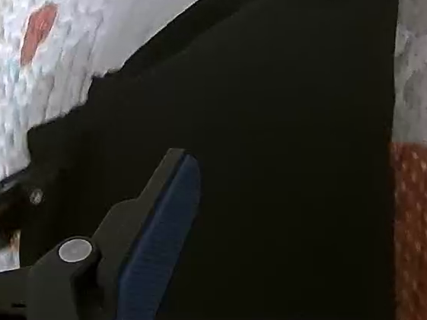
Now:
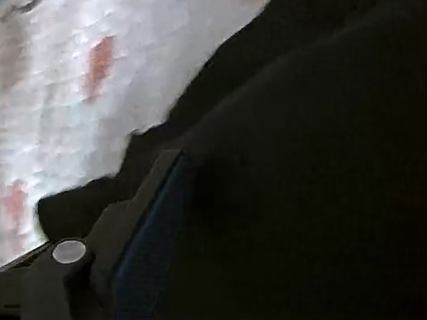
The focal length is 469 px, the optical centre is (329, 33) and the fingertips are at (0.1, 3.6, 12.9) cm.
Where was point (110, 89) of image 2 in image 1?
[51, 49]
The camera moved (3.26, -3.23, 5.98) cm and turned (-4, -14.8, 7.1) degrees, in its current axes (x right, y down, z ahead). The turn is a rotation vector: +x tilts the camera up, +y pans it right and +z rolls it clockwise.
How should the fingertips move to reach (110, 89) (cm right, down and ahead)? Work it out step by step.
Same point in image 1: (51, 49)
Lens distortion: too large to triangulate
Depth ≈ 33.1 cm
Right of the camera ≈ -16.9 cm
Down from the camera ≈ 4.3 cm
From the fingertips = (right, down, depth) − fingertips = (-16.9, 4.3, 33.1) − (0.1, 3.6, 12.9) = (-17.0, 0.7, 20.2) cm
Would the fingertips close on that exact spot? no
